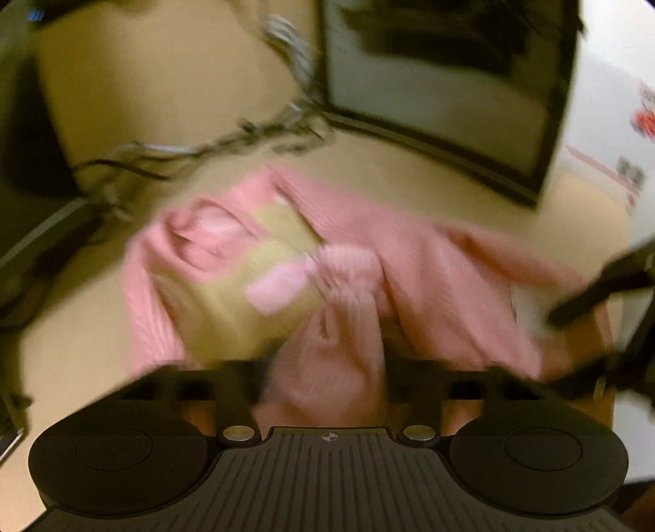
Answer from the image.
[request] How far from the camera would you say the dark-framed monitor seen at (450, 82) is? Reply in plain English.
[reply] The dark-framed monitor seen at (450, 82) sits 28.9 cm from the camera.
[request] Pick the nearer of the spot at pixel (92, 454) and the spot at pixel (551, 356). Reply in plain English.
[reply] Comparing the spot at pixel (92, 454) and the spot at pixel (551, 356), the smaller distance from the camera belongs to the spot at pixel (92, 454).
[request] Estimate the distance that separates the spot at pixel (87, 136) and the spot at pixel (102, 307). Reply in plain English.
[reply] Between the spot at pixel (87, 136) and the spot at pixel (102, 307), the distance is 22.9 cm.
[request] What's the range from the camera to the spot at pixel (94, 137)? Reply in plain English.
[reply] The image puts the spot at pixel (94, 137) at a depth of 29.1 cm.
